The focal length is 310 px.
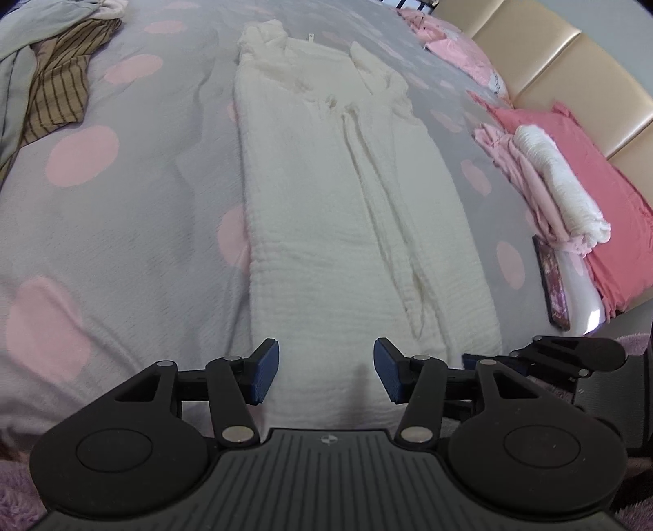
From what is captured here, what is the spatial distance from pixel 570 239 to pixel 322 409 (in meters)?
0.523

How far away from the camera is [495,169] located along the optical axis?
480 millimetres

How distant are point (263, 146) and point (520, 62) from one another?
136.1cm

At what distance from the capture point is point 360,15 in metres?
0.732

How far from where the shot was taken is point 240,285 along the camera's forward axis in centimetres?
19.5

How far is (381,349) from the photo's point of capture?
0.134 meters

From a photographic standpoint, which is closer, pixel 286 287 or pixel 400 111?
pixel 286 287

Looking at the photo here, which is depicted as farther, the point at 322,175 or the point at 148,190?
the point at 322,175

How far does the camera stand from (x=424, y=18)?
3.083 feet

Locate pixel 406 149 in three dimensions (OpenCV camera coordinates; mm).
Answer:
(90, -141, 321)

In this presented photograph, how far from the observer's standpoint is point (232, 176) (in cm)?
23.2

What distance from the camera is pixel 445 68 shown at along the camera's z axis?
758mm

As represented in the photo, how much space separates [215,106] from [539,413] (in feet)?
1.091

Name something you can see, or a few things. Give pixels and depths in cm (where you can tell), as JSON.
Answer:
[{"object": "white garment", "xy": [334, 212], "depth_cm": 23.3}, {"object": "phone", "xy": [553, 282], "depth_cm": 38.9}, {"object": "pink pillow", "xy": [612, 212]}, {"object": "bed", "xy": [122, 212], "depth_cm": 18.0}]

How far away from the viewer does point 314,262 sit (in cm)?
20.3

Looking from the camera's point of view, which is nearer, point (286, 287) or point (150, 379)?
point (150, 379)

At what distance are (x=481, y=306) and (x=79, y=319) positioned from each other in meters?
0.331

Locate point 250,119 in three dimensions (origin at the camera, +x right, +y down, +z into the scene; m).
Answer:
(-0.066, -0.131, 0.231)
